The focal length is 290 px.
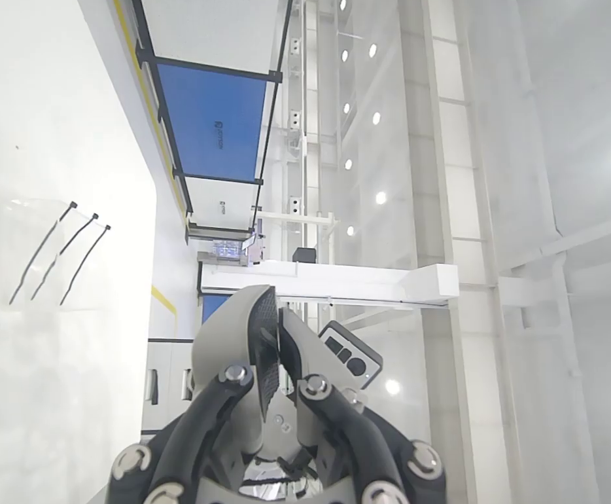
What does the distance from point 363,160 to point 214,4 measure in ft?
15.802

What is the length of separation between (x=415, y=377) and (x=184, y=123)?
4.716m

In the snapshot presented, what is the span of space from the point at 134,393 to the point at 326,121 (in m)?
7.879

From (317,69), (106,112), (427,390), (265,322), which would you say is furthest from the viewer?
(317,69)

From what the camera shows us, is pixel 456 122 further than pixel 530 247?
Yes

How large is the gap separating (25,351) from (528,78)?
17.782ft

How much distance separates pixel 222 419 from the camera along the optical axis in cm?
8.4

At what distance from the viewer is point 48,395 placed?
267 millimetres

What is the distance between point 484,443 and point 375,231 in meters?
3.843

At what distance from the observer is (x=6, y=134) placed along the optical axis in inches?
9.44

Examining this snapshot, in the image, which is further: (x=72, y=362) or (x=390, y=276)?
(x=390, y=276)

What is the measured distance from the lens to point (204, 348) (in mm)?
108

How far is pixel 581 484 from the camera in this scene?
299.8cm

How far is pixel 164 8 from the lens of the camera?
90.74 inches

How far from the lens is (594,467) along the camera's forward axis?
296.8 cm

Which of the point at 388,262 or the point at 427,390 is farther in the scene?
the point at 388,262

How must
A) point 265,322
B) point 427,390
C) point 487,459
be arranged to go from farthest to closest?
point 427,390, point 487,459, point 265,322

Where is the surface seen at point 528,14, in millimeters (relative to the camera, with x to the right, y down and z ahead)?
(2673, -2843, 4413)

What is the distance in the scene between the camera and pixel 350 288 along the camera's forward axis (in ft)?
15.991

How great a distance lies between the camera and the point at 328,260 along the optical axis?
692.0 centimetres

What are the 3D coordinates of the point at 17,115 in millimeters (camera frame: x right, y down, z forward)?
(-265, -124, 256)

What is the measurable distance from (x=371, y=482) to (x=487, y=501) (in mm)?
4893

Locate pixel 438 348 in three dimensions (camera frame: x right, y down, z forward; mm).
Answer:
(1924, 1468, 4403)
